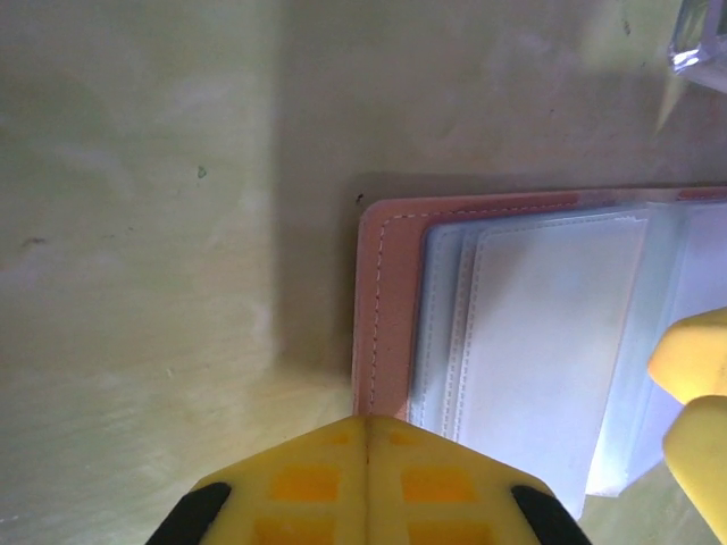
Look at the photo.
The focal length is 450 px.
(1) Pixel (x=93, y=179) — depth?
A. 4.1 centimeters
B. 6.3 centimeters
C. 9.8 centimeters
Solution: B. 6.3 centimeters
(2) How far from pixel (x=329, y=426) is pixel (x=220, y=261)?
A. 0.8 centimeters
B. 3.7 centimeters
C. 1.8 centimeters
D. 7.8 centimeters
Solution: B. 3.7 centimeters
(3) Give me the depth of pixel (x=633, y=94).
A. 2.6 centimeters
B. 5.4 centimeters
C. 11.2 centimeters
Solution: C. 11.2 centimeters
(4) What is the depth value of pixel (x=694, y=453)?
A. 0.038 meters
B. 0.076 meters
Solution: B. 0.076 meters
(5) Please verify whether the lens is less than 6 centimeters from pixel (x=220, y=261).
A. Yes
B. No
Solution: B. No
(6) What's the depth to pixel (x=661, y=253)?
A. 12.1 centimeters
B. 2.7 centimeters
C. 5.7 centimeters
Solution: A. 12.1 centimeters
